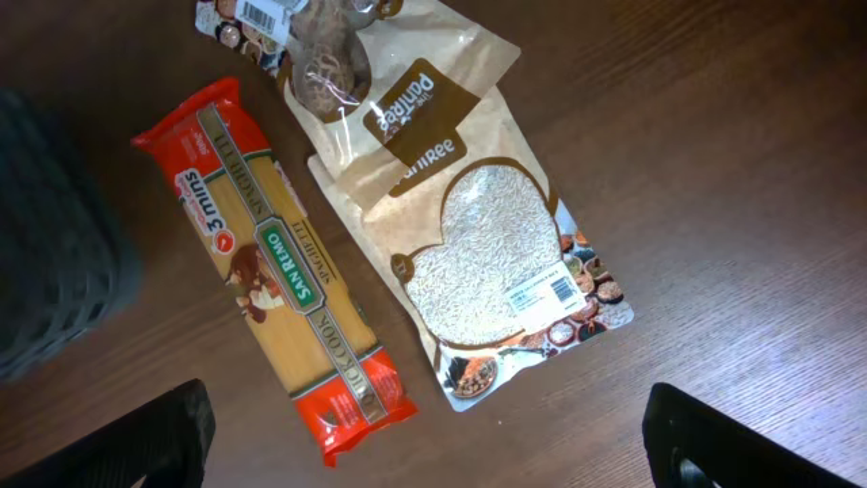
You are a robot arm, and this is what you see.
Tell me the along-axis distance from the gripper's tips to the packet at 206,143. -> 271 millimetres
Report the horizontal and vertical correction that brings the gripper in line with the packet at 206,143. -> left: 176 millimetres; up: 0 millimetres
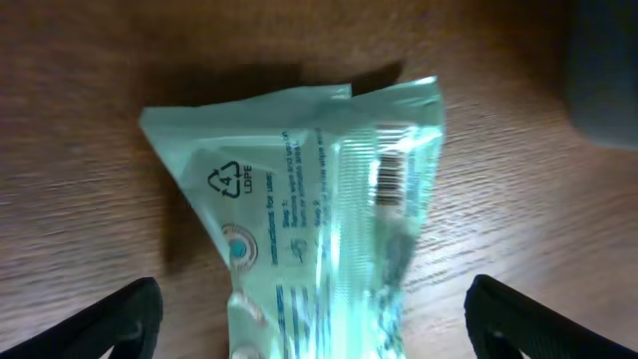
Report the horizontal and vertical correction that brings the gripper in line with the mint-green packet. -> left: 4 millimetres; up: 41 millimetres
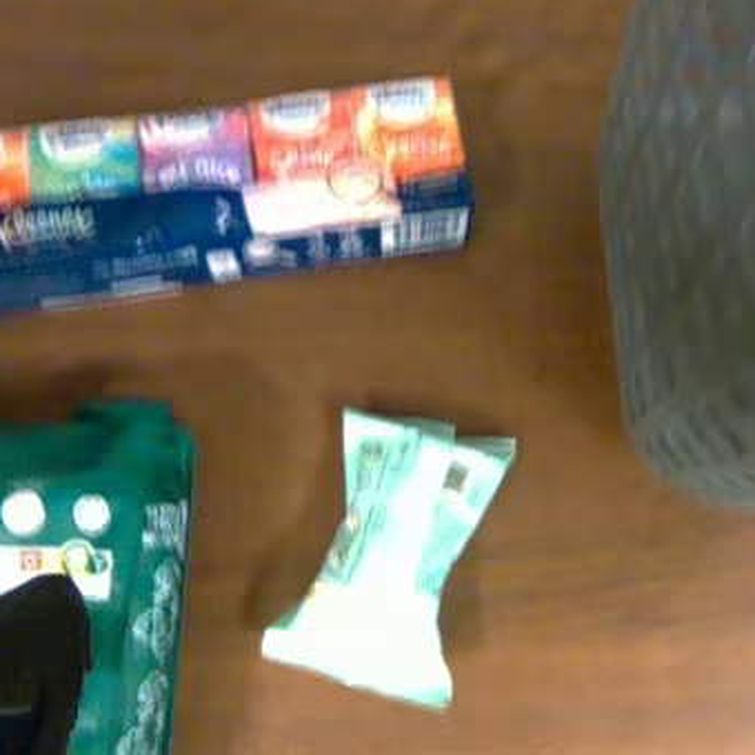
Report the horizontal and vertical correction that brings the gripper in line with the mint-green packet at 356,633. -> left: 44 millimetres; down: 173 millimetres
